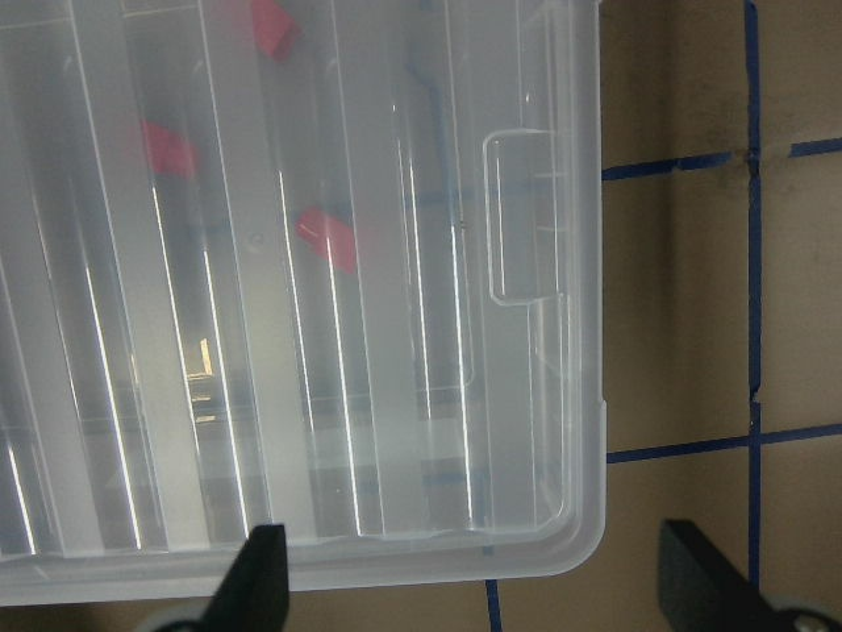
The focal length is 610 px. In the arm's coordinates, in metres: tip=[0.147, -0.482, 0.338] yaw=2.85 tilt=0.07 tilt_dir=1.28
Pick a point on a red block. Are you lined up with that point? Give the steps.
Red block: at (329, 236)
Spot straight below the gripper: (439, 318)
Error right in the image ≈ -0.072 m
Error up in the image ≈ 0.071 m
Image right, in the arm's axes = (cos(yaw), sin(yaw)) = (cos(2.85), sin(2.85)) = (-0.958, 0.287)
Image up, in the arm's axes = (-sin(yaw), cos(yaw)) = (-0.287, -0.958)
Move = error right × image right + error up × image up = -0.072 × (-0.958, 0.287) + 0.071 × (-0.287, -0.958) = (0.049, -0.089) m
New position = tip + move = (0.147, -0.482) + (0.049, -0.089) = (0.196, -0.571) m
Length of the move = √(0.049² + (-0.089)²) = 0.102 m
Lined up (within 0.02 m)? 0.102 ≥ 0.02, so no
